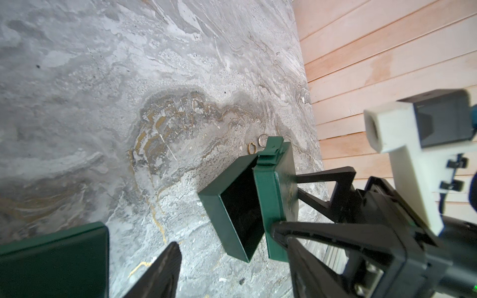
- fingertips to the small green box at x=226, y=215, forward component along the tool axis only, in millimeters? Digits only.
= 53
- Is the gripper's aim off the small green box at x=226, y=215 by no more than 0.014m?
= nope
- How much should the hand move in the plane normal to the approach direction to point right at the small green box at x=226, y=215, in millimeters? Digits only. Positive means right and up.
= -8, -32
